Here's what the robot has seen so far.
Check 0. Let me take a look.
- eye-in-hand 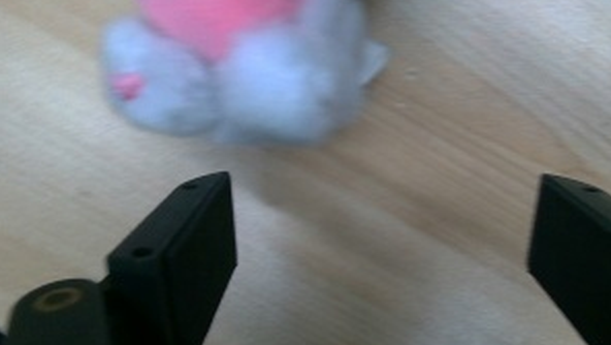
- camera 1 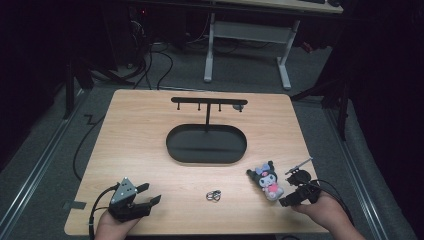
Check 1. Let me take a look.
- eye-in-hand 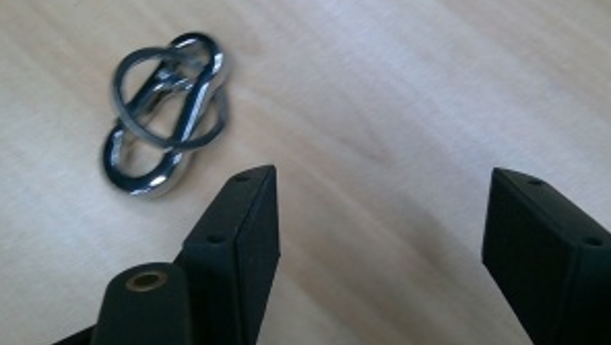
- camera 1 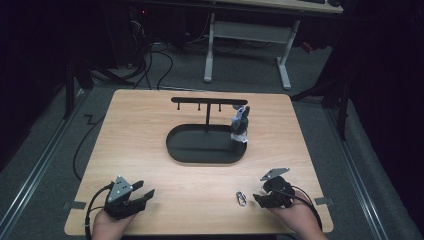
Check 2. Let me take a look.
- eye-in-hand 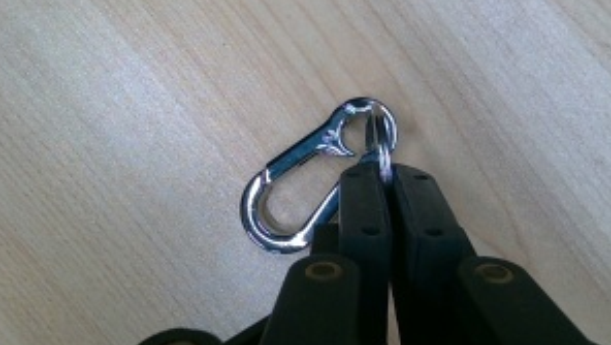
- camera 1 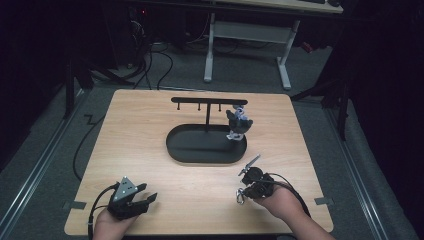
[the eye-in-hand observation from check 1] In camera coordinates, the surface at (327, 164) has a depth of 12.5 cm.
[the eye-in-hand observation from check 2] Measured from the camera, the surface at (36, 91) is 13.1 cm away.
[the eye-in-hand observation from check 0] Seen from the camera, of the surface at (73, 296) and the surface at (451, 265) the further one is the surface at (451, 265).
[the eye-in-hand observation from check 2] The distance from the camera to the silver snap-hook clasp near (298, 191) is 12.2 cm.
